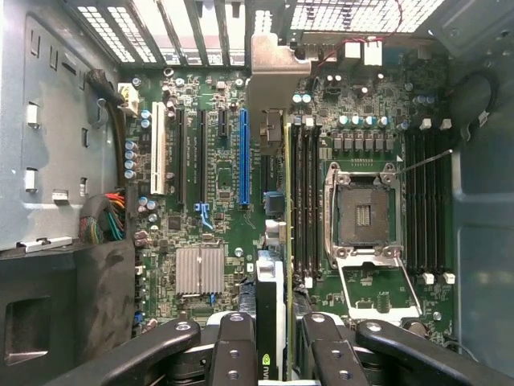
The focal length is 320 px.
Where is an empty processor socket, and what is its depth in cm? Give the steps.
Pixel: (361, 214)
Opposite edges: (363, 188), (363, 244)
Size in pixels = 244 - 188 = 56 px
Actual size ≈ 5.5 cm
Depth = focal length · actual size / size in pixels = 320 · 5.5 / 56 = 31.4 cm
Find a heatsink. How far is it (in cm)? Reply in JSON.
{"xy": [200, 270], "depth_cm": 29.8}
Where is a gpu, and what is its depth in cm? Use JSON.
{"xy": [272, 281], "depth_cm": 12.2}
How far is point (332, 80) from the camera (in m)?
0.310
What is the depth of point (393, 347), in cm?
8.9
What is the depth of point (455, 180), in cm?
31.2
